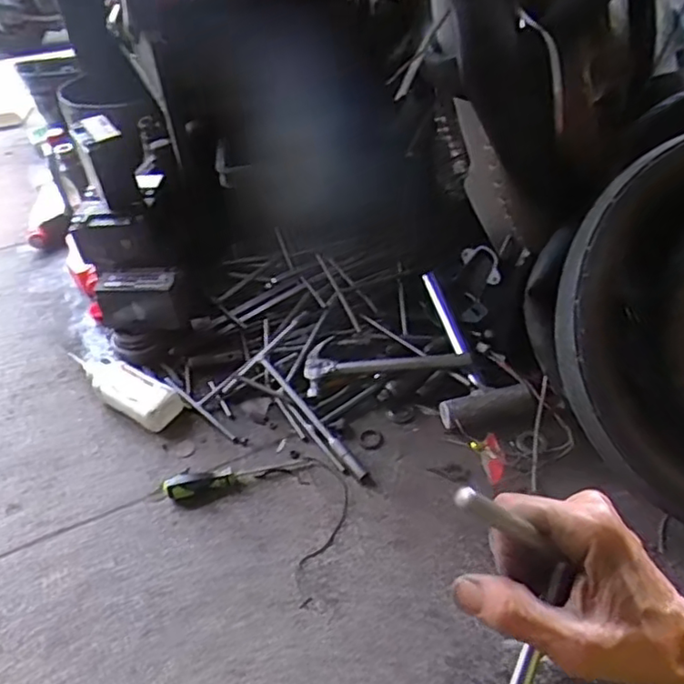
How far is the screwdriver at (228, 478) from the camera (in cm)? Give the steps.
Edge pixels: (165, 495), (306, 458)
Actual size across the view ≈ 22.9 cm
Apparent size = √((306 − 165)² + (495 − 458)²) = 146 px
Focal length ≈ 630 px
Distance = focal length × actual size / apparent size = 630 × 22.9 / 146 = 98.8 cm
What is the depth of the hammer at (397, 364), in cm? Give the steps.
Edge pixels: (309, 384), (469, 354)
Actual size across the view ≈ 28.6 cm
Apparent size = √((469 − 309)² + (384 − 354)²) = 163 px
Distance = focal length × actual size / apparent size = 630 × 28.6 / 163 = 110.5 cm
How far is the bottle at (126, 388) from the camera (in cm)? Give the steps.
Edge pixels: (68, 353), (174, 419)
Actual size across the view ≈ 22.4 cm
Apparent size = √((174 − 68)² + (419 − 353)²) = 125 px
Distance = focal length × actual size / apparent size = 630 × 22.4 / 125 = 112.9 cm
